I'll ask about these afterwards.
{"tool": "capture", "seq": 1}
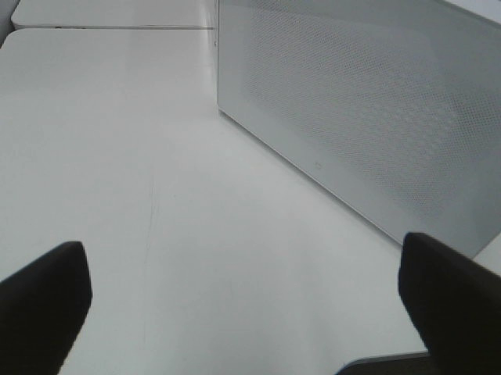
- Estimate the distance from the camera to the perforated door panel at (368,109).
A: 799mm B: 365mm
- B: 365mm
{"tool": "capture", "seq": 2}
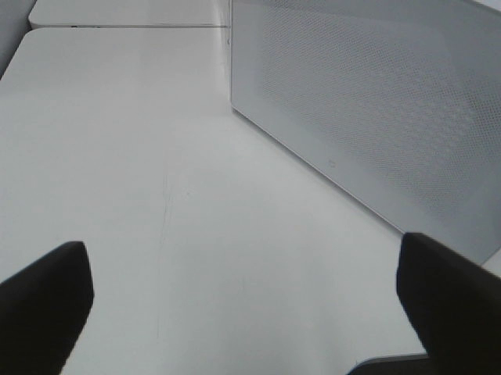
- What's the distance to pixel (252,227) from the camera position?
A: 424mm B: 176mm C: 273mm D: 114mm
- A: 424mm
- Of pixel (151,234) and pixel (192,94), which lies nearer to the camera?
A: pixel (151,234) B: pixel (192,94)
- A: pixel (151,234)
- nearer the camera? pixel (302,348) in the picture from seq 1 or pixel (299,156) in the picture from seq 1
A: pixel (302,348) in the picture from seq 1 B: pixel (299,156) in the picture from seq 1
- A: pixel (302,348) in the picture from seq 1
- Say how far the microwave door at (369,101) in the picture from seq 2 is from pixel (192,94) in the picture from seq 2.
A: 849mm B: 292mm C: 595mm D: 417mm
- B: 292mm
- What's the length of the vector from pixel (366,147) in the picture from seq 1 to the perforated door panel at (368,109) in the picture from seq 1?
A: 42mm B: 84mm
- A: 42mm
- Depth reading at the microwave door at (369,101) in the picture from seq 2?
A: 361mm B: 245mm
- A: 361mm
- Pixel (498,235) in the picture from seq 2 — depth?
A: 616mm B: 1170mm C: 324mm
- C: 324mm
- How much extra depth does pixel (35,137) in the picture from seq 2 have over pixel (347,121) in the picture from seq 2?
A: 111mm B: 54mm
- A: 111mm
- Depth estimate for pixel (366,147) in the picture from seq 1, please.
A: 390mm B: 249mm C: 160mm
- A: 390mm
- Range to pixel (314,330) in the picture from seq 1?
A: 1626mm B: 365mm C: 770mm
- B: 365mm
